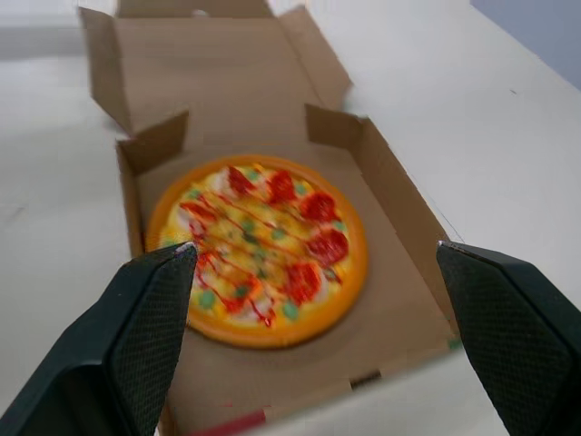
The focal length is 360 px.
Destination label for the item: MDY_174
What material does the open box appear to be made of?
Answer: Brown cardboard
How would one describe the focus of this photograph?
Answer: The photograph is somewhat blurry, with the box and its surroundings appearing soft.
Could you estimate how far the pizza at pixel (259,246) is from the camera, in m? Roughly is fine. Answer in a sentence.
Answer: From the viewpoint of this photo, the pizza at pixel (259,246) is 0.27 m away.
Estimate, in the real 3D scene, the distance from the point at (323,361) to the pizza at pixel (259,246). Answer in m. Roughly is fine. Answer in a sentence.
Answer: The real-world distance between the point at (323,361) and the pizza at pixel (259,246) is approximately 0.10 m.
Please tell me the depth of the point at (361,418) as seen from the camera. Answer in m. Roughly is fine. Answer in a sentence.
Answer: The estimated depth of the point at (361,418) from the camera is 0.23 m.
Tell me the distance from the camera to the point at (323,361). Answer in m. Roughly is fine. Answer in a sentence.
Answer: In this image, the depth of the point at (323,361) is roughly 0.25 m.
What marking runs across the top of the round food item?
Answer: Thin red drizzled lines
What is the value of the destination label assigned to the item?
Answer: The destination label is MDY_174.
